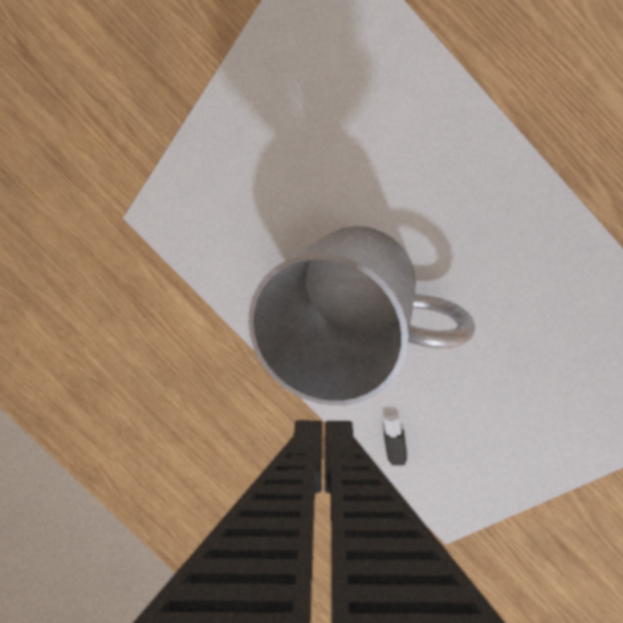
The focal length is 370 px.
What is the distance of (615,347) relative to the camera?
0.244 meters

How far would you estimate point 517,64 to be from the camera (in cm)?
21.0

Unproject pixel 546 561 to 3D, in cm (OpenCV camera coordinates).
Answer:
(20.8, 22.0, 32.3)

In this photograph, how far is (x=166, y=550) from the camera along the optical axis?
19.14 inches

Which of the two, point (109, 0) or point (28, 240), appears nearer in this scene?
point (109, 0)

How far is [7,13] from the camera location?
29.7 cm

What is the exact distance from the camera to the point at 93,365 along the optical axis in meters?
0.407

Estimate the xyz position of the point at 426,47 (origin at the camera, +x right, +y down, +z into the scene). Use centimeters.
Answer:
(7.0, -16.1, 21.9)

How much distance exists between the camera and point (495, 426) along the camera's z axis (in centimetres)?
29.1

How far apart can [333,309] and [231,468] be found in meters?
0.222

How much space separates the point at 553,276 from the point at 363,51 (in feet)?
0.628

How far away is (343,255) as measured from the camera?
18.1 cm

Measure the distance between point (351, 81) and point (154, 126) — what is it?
159 millimetres

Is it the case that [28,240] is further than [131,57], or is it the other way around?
[28,240]

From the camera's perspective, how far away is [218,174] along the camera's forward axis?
288mm

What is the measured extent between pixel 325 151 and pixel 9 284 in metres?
0.363

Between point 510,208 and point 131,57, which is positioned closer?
point 510,208
